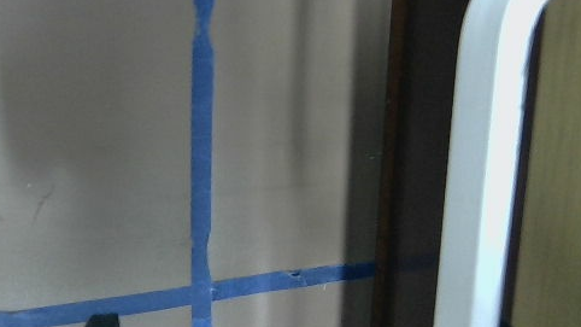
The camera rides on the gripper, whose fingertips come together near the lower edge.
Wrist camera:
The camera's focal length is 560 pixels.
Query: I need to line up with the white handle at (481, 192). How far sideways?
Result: Right by 49 millimeters.
